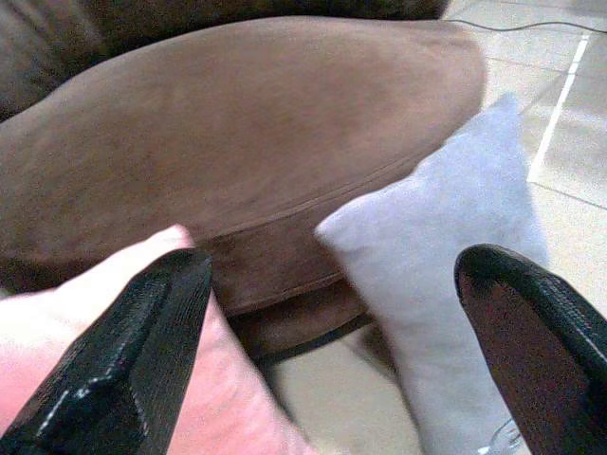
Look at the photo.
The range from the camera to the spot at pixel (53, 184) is 37.2 centimetres.
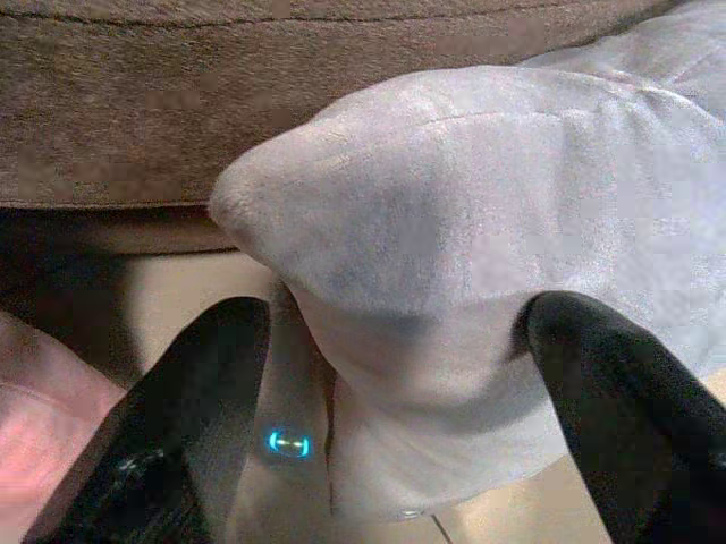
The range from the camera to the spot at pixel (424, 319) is 9.6 centimetres.
